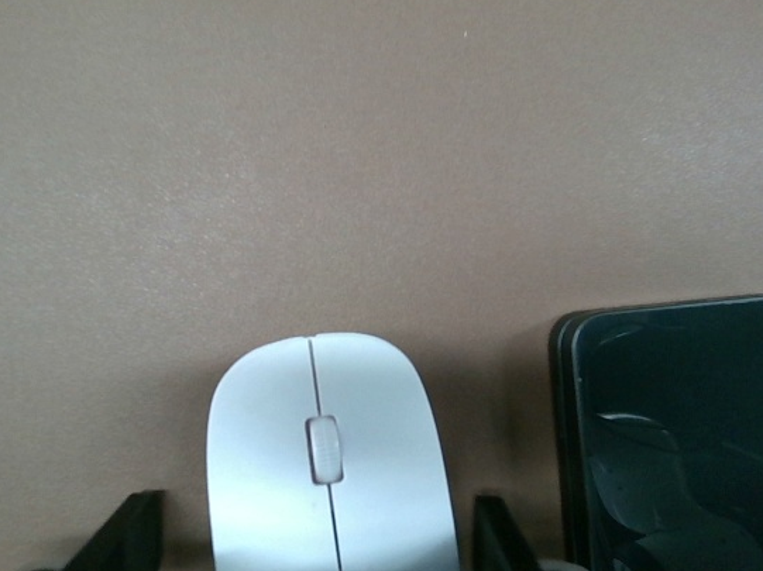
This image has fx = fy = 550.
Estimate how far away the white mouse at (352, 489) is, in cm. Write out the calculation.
Physical size ≈ 5.8 cm
Endpoints: (208, 505), (445, 479)
Size in the image = √((445 - 208)² + (505 - 479)²) = 238 px
Depth = focal length × physical size / size in the image = 550 × 5.8 / 238 = 13.4 cm
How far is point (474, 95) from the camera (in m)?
0.157
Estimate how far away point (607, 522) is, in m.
0.145
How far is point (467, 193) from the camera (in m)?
0.156
